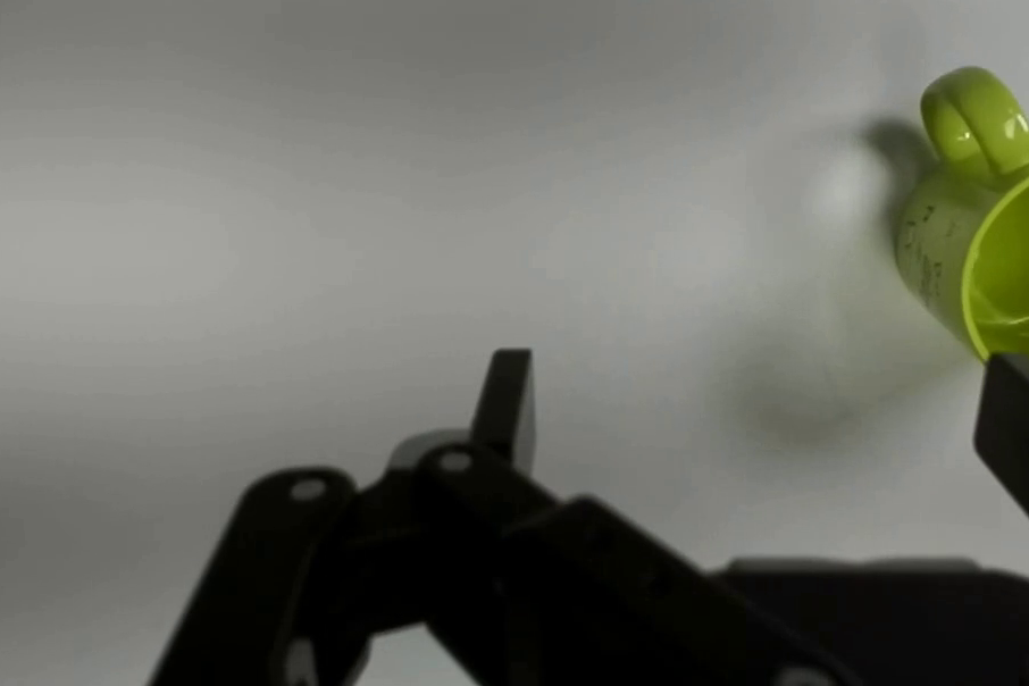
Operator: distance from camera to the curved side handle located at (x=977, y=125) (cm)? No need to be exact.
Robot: 28
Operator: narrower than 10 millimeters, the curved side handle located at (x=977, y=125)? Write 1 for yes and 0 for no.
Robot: 0
